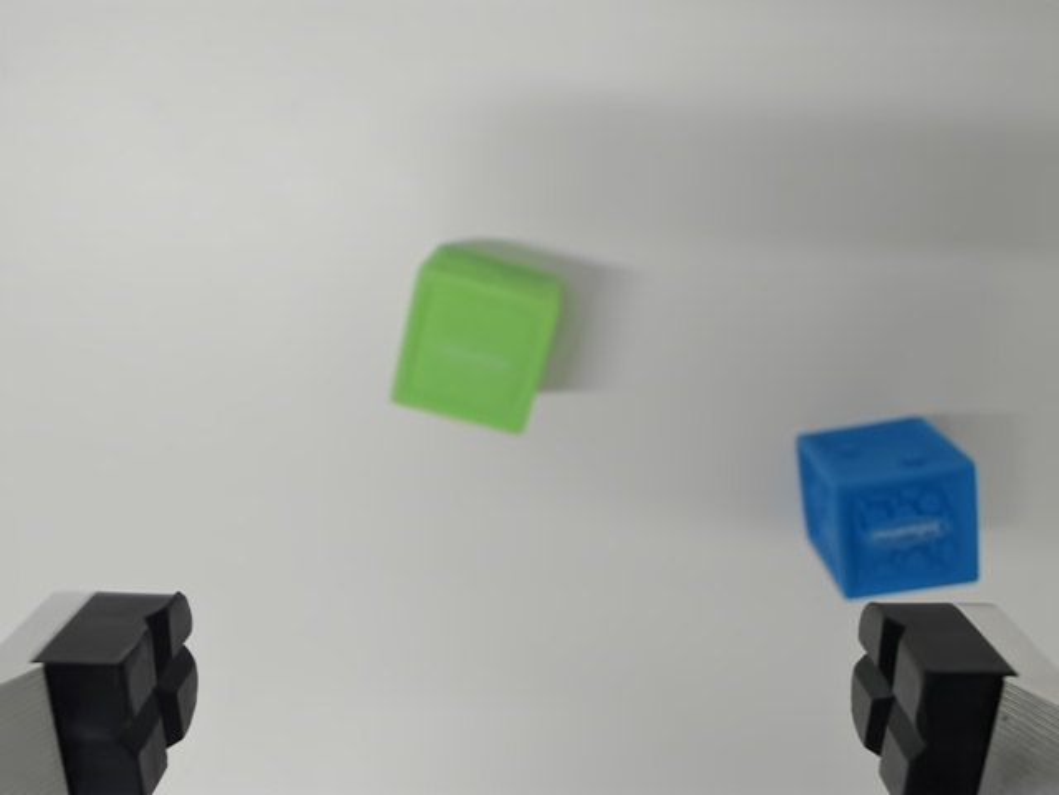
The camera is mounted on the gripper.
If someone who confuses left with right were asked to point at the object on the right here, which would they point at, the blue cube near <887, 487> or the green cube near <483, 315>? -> the green cube
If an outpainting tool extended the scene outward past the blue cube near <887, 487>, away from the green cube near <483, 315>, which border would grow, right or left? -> right
